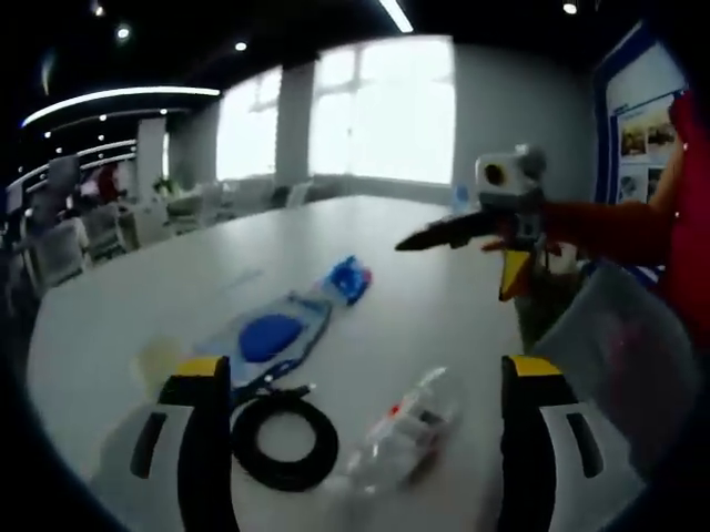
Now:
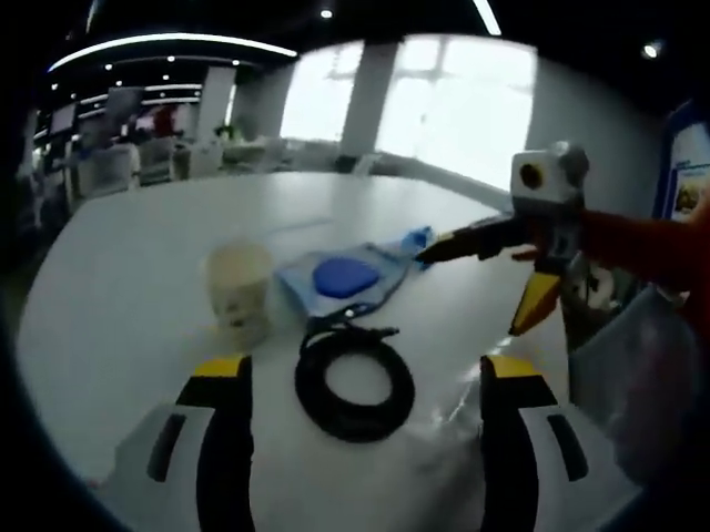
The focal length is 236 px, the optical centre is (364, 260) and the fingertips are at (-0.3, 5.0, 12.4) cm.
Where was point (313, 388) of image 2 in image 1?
[247, 451]
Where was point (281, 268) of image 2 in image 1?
[207, 343]
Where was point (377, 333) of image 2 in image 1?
[295, 393]
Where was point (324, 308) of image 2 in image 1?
[248, 375]
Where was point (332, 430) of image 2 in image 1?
[267, 484]
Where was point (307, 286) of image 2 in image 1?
[234, 354]
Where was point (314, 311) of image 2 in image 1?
[238, 382]
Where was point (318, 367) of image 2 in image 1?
[248, 434]
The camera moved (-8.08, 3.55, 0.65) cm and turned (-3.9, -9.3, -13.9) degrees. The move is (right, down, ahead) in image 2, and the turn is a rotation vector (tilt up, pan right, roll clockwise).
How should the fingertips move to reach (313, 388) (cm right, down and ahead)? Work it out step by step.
In image 1: (247, 451)
Lens distortion: too large to triangulate
Depth: about 16.7 cm
Right of the camera: about -4.1 cm
Down from the camera: about 10.4 cm
Offset = (right, down, depth) - fingertips = (-4.1, 10.4, 16.7) - (-0.3, 5.0, 12.4) = (-3.8, 5.4, 4.3) cm
Between the fingers? no
